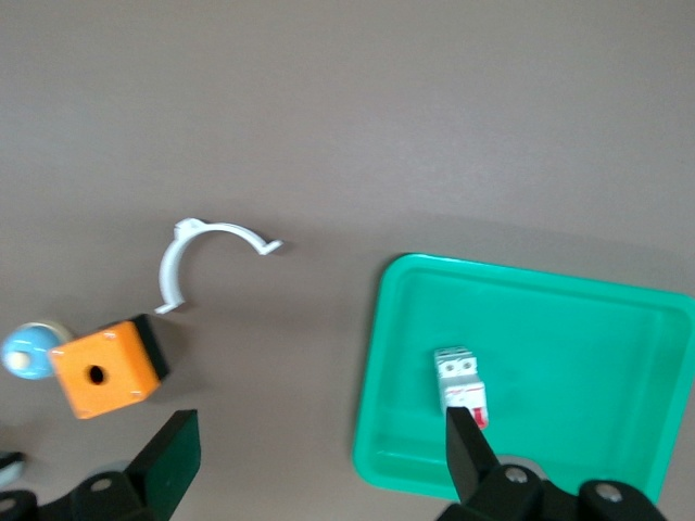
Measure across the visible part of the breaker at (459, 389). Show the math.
Physical size ~ 4.2 cm
Endpoints: (440, 392), (484, 386)
Apparent size = sqrt((484 - 440)**2 + (392 - 386)**2) = 44 px
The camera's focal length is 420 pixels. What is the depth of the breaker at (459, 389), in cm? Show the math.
Distance from the camera = focal length * physical size / apparent size = 420 * 4.2 / 44 = 40.1 cm
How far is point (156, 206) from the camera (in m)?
0.45
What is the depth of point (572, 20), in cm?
40.2
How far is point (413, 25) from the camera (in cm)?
40.9
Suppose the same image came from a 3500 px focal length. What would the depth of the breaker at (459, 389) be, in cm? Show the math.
Distance from the camera = focal length * physical size / apparent size = 3500 * 4.2 / 44 = 334.1 cm
